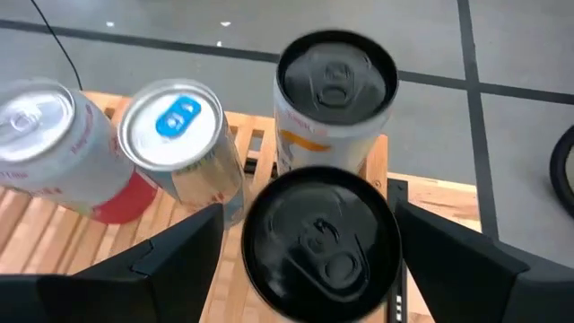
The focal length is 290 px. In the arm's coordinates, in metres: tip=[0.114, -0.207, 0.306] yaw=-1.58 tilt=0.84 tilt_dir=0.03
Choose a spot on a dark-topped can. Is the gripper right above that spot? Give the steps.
Dark-topped can: at (320, 242)
Where the gripper would land: (312, 212)
Error right in the image ≈ 0.003 m
Error up in the image ≈ -0.012 m
Image right, in the arm's axes = (cos(yaw), sin(yaw)) = (cos(-1.58), sin(-1.58)) = (-0.009, -1.000)
Image up, in the arm's axes = (-sin(yaw), cos(yaw)) = (1.000, -0.009)
Move = error right · image right + error up · image up = 0.003 · (-0.009, -1.000) + (-0.012) · (1.000, -0.009) = (-0.012, -0.003) m
Goal = tip + move = (0.114, -0.207) + (-0.012, -0.003) = (0.102, -0.210) m
Length of the move = √((-0.012)² + (-0.003)²) = 0.012 m
Lined up (within 0.02 m)? 0.012 < 0.02, so yes
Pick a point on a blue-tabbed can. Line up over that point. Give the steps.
Blue-tabbed can: at (184, 138)
Where the gripper would land: (312, 212)
Error right in the image ≈ -0.059 m
Error up in the image ≈ 0.041 m
Image right, in the arm's axes = (cos(yaw), sin(yaw)) = (cos(-1.58), sin(-1.58)) = (-0.009, -1.000)
Image up, in the arm's axes = (-sin(yaw), cos(yaw)) = (1.000, -0.009)
Move = error right · image right + error up · image up = -0.059 · (-0.009, -1.000) + 0.041 · (1.000, -0.009) = (0.042, 0.059) m
Goal = tip + move = (0.114, -0.207) + (0.042, 0.059) = (0.156, -0.148) m
Length of the move = √(0.042² + 0.059²) = 0.072 m
Lined up already (within 0.02 m)? 0.072 ≥ 0.02, so no
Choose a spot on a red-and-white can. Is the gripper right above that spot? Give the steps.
Red-and-white can: at (45, 148)
Where the gripper would land: (312, 212)
Error right in the image ≈ -0.139 m
Error up in the image ≈ 0.043 m
Image right, in the arm's axes = (cos(yaw), sin(yaw)) = (cos(-1.58), sin(-1.58)) = (-0.009, -1.000)
Image up, in the arm's axes = (-sin(yaw), cos(yaw)) = (1.000, -0.009)
Move = error right · image right + error up · image up = -0.139 · (-0.009, -1.000) + 0.043 · (1.000, -0.009) = (0.044, 0.139) m
Goal = tip + move = (0.114, -0.207) + (0.044, 0.139) = (0.158, -0.068) m
Length of the move = √(0.044² + 0.139²) = 0.146 m
Lined up (within 0.02 m)? 0.146 ≥ 0.02, so no
